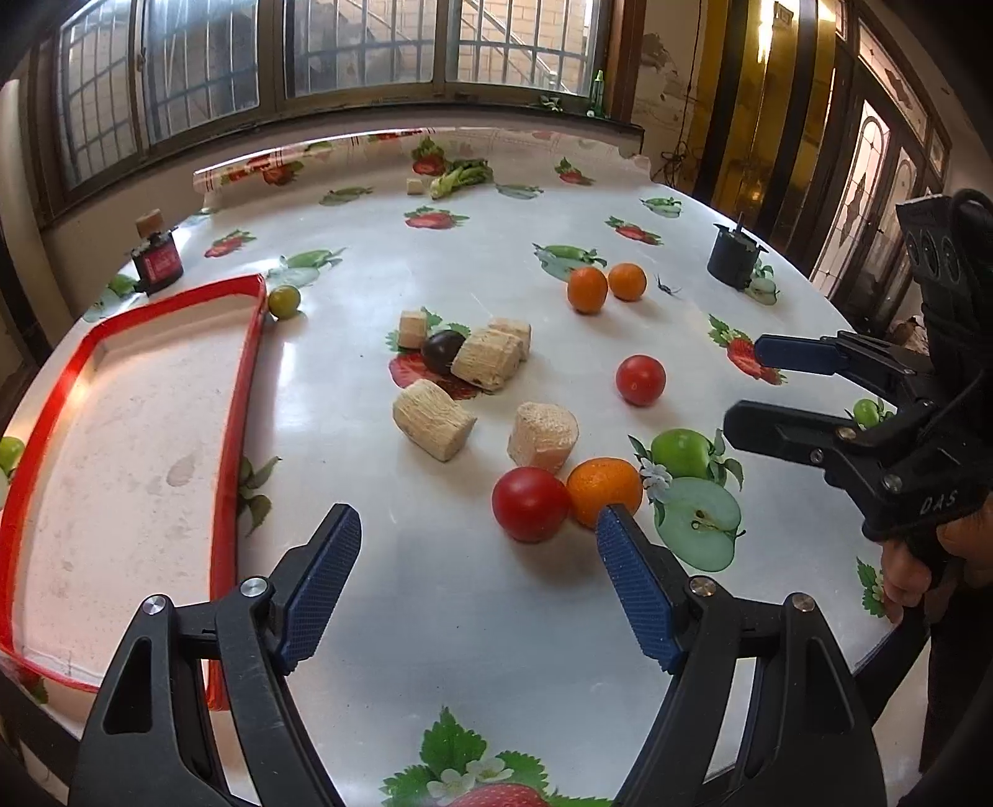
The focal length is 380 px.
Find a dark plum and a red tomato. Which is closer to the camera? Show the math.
Dark plum: at (442, 350), depth ~ 21.9 cm
Red tomato: at (531, 504), depth ~ 14.8 cm
Compare the depths: 14.8 < 21.9
Closer to the camera: red tomato
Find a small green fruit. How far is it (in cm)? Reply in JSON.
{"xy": [284, 302], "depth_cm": 26.0}
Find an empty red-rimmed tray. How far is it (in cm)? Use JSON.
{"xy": [244, 397], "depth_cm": 19.1}
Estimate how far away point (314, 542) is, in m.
0.091
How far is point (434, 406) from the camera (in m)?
0.182
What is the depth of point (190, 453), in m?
0.177
